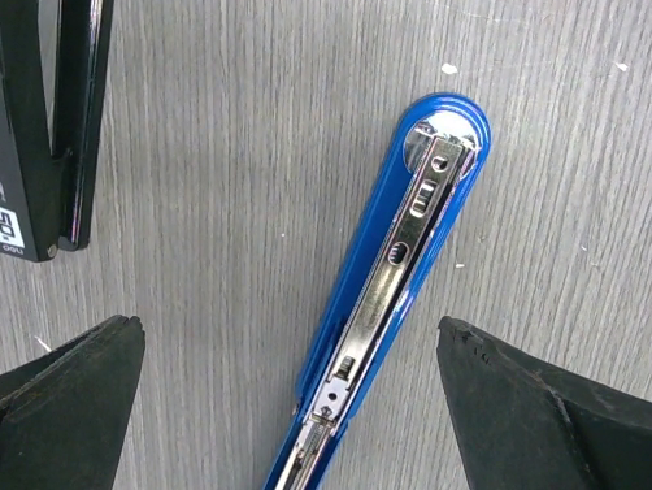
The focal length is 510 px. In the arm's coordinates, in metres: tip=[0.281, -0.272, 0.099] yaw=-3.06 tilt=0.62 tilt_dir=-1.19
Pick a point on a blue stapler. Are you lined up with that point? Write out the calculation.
Blue stapler: pixel (435, 159)
Spot straight below the gripper: (328, 255)
Error right in the picture ≈ 0.042 m
Error up in the picture ≈ 0.046 m
Picture right, in the arm's axes = (cos(yaw), sin(yaw)) = (cos(-3.06), sin(-3.06)) = (-0.997, -0.082)
Picture up, in the arm's axes = (-sin(yaw), cos(yaw)) = (0.082, -0.997)
Move = error right · picture right + error up · picture up = 0.042 · (-0.997, -0.082) + 0.046 · (0.082, -0.997) = (-0.038, -0.049) m
Target = tip + move = (0.281, -0.272) + (-0.038, -0.049) = (0.243, -0.321) m
Distance to move = √((-0.038)² + (-0.049)²) = 0.062 m
Lined up (within 0.02 m)? 0.062 ≥ 0.02, so no
